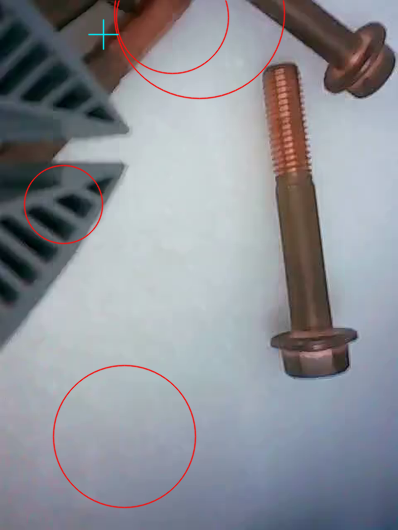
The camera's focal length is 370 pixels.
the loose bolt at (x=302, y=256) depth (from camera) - 13.3 centimetres
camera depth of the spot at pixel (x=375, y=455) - 15.6 centimetres
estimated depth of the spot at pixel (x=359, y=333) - 15.4 centimetres
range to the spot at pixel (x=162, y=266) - 16.4 centimetres
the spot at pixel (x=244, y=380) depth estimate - 16.3 centimetres
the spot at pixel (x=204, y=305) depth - 16.3 centimetres
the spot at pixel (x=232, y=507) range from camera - 16.9 centimetres
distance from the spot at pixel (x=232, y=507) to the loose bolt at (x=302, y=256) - 12.0 centimetres
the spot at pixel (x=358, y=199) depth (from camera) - 15.6 centimetres
